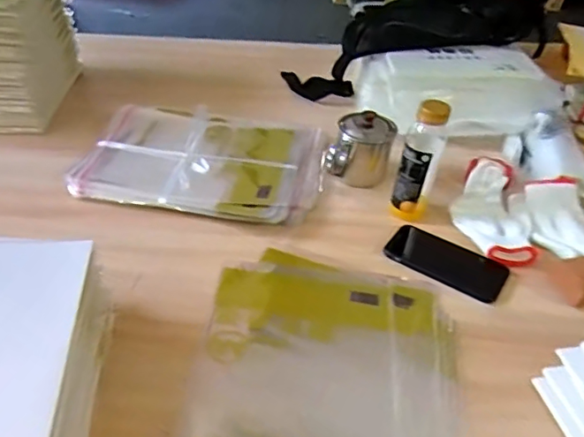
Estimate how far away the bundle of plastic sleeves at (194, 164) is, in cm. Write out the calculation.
Endpoints: (84, 155), (321, 190)
Physical size ≈ 39.4 cm
Size in pixels = √((321 - 84)² + (190 - 155)²) = 240 px
Focal length ≈ 530 px
Distance from the camera = focal length × physical size / size in pixels = 530 × 39.4 / 240 = 87.0 cm
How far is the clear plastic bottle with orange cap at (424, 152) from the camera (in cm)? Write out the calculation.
Endpoints: (438, 99), (401, 219)
Physical size ≈ 17.4 cm
Size in pixels = √((438 - 401)² + (219 - 99)²) = 126 px
Distance from the camera = focal length × physical size / size in pixels = 530 × 17.4 / 126 = 73.2 cm
